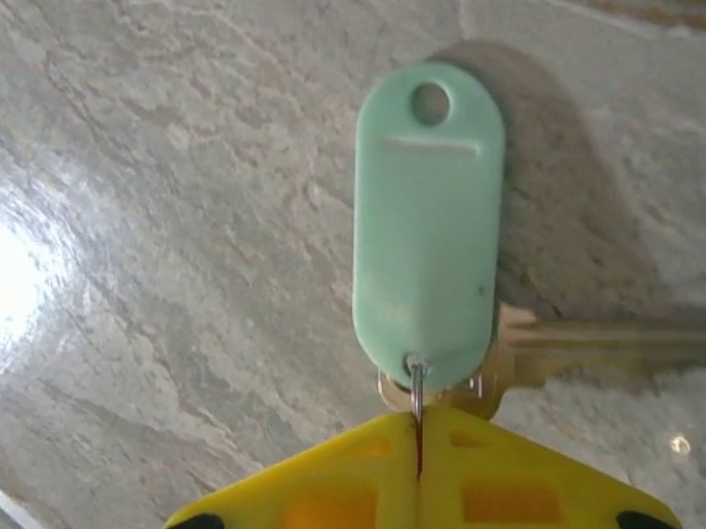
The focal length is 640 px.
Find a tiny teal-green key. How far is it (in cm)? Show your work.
Location: (429, 140)
Edge pixels: (424, 360), (432, 63)
Span in the image = √((432 - 424)² + (360 - 63)²) = 297 px
Physical span ≈ 4.5 cm
Distance from the camera = focal length × physical span / span in the image = 640 × 4.5 / 297 = 9.7 cm
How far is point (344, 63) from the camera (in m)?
0.096
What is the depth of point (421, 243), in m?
0.094
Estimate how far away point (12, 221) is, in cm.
13.9
